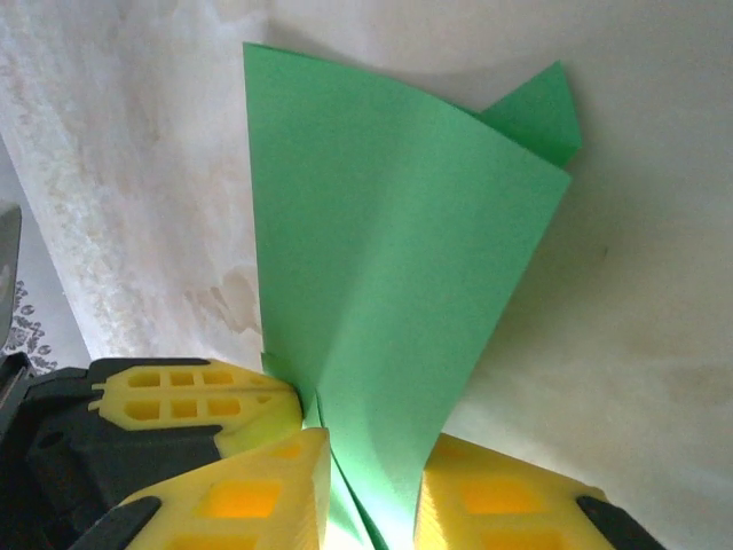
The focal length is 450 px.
### how far is it point column 387, row 258 to point column 591, row 150
(in cm) Number only.
4.6

### how far is it point column 252, row 372 to point column 23, row 417
(in cm) Number only.
6.9

### how far is it point column 384, row 56 to point column 254, row 390
(in cm) Number only.
11.5

